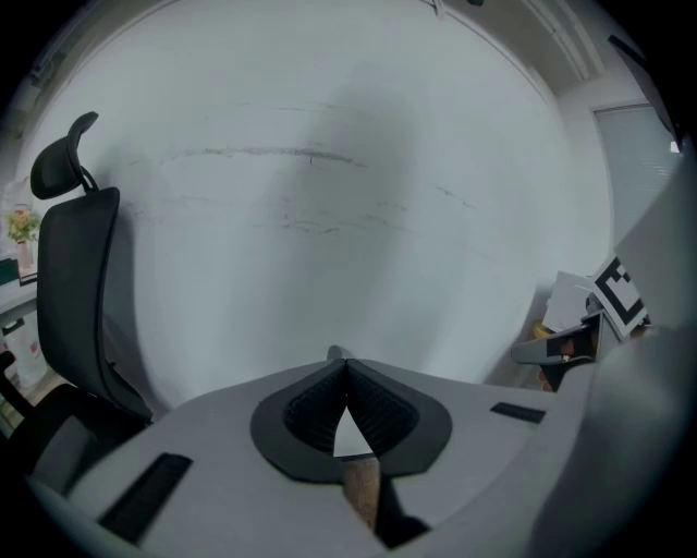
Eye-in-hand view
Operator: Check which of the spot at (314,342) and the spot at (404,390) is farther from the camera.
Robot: The spot at (314,342).
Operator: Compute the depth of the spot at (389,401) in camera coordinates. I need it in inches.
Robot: 2.7 inches.
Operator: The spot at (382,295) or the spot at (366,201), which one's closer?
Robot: The spot at (366,201).
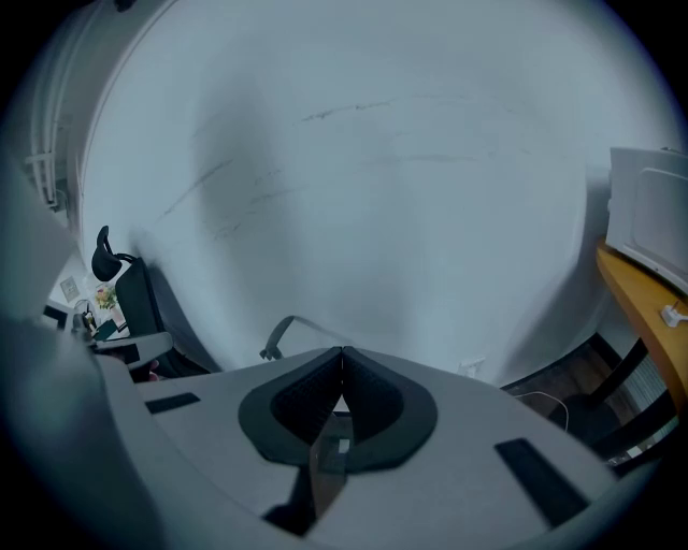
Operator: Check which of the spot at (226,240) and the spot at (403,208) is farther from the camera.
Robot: The spot at (226,240).
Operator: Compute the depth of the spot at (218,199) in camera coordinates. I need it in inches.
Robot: 10.6 inches.
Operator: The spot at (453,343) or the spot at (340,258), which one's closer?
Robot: The spot at (340,258).
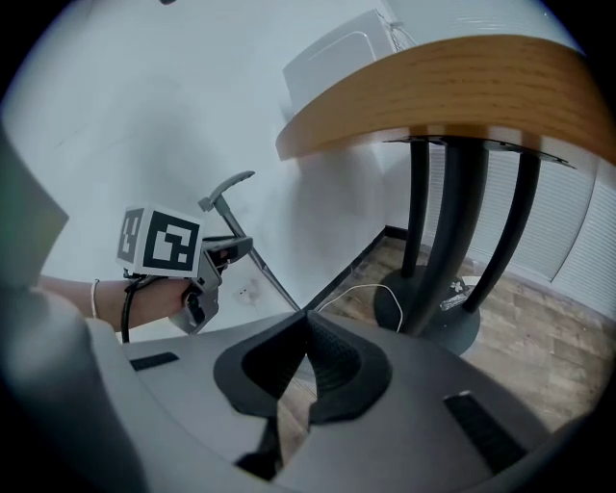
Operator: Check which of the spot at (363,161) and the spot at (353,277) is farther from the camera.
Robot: The spot at (353,277).
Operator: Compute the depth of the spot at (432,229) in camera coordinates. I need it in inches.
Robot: 30.2 inches.
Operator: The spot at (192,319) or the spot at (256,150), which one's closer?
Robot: The spot at (192,319).
